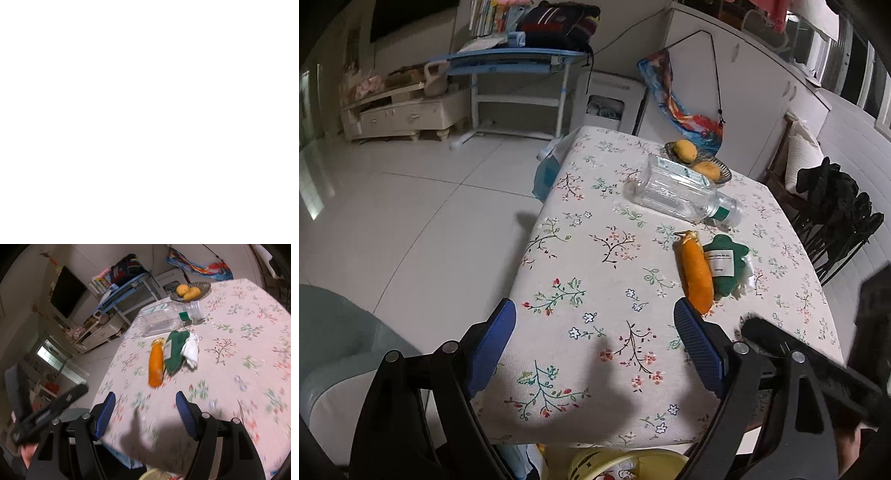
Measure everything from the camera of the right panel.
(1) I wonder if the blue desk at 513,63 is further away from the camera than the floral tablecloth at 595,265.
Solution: yes
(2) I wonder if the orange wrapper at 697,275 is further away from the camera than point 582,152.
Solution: no
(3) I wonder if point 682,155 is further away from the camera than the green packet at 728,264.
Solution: yes
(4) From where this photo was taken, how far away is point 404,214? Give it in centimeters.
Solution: That's 71.5cm.
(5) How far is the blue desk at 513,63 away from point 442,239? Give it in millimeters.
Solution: Roughly 808mm in a straight line.
